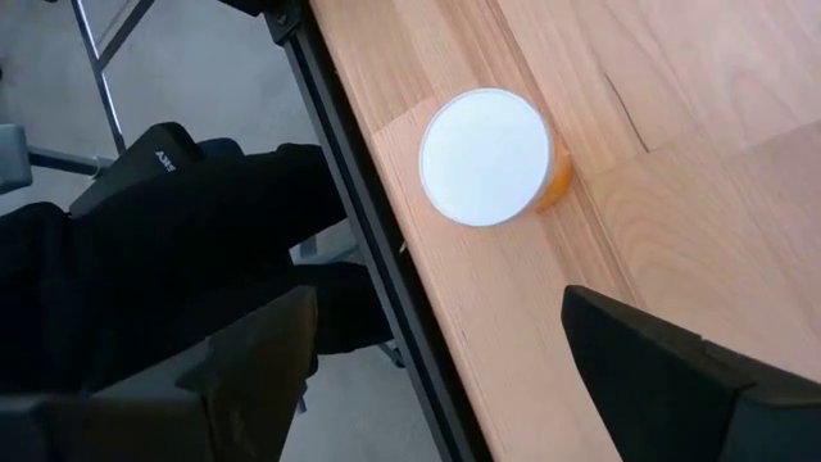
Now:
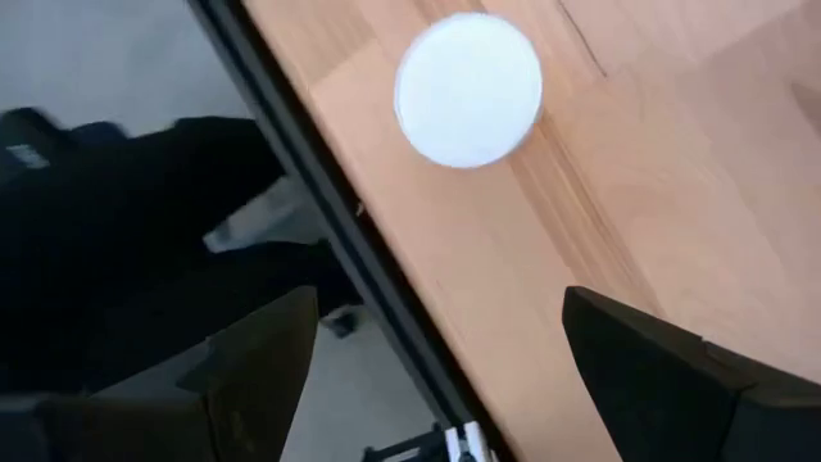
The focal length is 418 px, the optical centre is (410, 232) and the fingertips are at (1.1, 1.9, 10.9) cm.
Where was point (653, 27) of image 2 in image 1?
[703, 110]
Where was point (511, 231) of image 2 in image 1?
[536, 290]
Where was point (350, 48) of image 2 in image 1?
[411, 102]
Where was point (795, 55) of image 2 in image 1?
out of view
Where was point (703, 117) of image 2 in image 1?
[750, 203]
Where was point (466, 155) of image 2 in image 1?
[477, 214]
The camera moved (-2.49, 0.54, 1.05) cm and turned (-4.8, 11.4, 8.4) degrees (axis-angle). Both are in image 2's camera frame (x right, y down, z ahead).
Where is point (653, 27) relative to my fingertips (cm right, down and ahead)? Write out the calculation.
Same point in image 1: (703, 110)
Lens distortion: small
Corrected for the turn = (703, 110) rotated by (4.8, -11.4, -8.4) degrees = (579, 53)
Parallax in x = 579 - 653 = -74 px
Pixels from centre = 579 - 410 = 169 px
Depth = (focal length * move right - pixels from centre * move ahead) / parallax = (418 * (-2.49) - 169 * 1.05) / (-74) = (-1040.82 - 177.45) / (-74) = -1218.27 / (-74) = 16.5 cm
Right of the camera ≈ 9.7 cm
Down from the camera ≈ -8.2 cm
From the fingertips = (right, down, depth) - fingertips = (9.7, -8.2, 16.5) - (1.1, 1.9, 10.9) = (8.6, -10.1, 5.6) cm
Between the fingers? no
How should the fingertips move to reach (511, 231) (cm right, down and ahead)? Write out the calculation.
Same point in image 1: (536, 290)
Lens distortion: small
Corrected for the turn = (536, 290) rotated by (4.8, -11.4, -8.4) degrees = (453, 241)
Parallax in x = 453 - 511 = -58 px
Pixels from centre = 453 - 410 = 43 px
Depth = (focal length * move right - pixels from centre * move ahead) / parallax = (418 * (-2.49) - 43 * 1.05) / (-58) = (-1040.82 - 45.15) / (-58) = -1085.97 / (-58) = 18.7 cm
Right of the camera = (x - centre x) * depth / focal length = (511 - 410) * 18.7 / 418 = 4.5 cm
Down from the camera = (y - centre y) * depth / focal length = (231 - 232) * 18.7 / 418 = 0.0 cm
From the fingertips = (right, down, depth) - fingertips = (4.5, 0.0, 18.7) - (1.1, 1.9, 10.9) = (3.4, -1.9, 7.8) cm
Between the fingers? no
